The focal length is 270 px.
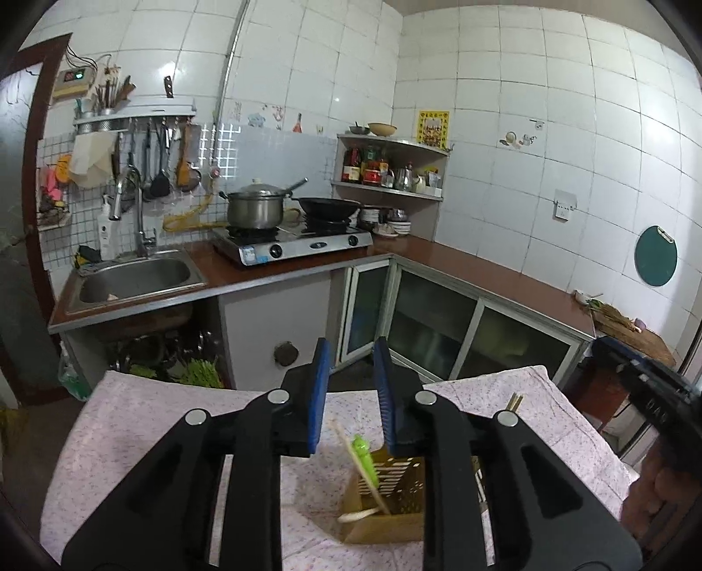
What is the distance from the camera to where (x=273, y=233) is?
113.3 centimetres

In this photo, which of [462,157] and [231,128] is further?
[462,157]

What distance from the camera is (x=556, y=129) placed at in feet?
3.54

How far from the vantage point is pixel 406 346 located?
61.00 inches

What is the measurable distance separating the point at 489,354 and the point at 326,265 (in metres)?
0.89

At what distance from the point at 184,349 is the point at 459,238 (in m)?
1.79

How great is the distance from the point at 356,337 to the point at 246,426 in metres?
1.49

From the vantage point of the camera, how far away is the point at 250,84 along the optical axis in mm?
1075

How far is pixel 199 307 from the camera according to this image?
3.251 feet

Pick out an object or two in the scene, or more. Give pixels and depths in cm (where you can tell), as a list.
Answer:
- pale pink flowered cloth (145, 422): 30.5 cm
- green plastic-handled utensil (364, 459): 22.3 cm
- slatted light-brown wooden utensil holder (395, 488): 27.6 cm
- pale wooden chopstick (345, 441)
- steel pot (255, 207): 99.9 cm

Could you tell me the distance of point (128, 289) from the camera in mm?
714

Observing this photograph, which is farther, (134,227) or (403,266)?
(403,266)

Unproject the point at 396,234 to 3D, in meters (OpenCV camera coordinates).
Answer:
(0.311, -0.313, 1.802)

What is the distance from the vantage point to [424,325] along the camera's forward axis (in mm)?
1442

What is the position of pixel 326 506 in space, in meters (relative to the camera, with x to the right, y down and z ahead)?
(-0.032, 0.301, 0.267)

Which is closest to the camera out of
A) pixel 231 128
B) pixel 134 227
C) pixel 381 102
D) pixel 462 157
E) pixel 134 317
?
pixel 134 317

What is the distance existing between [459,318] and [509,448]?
1.31 metres

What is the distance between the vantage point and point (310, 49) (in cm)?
119.2
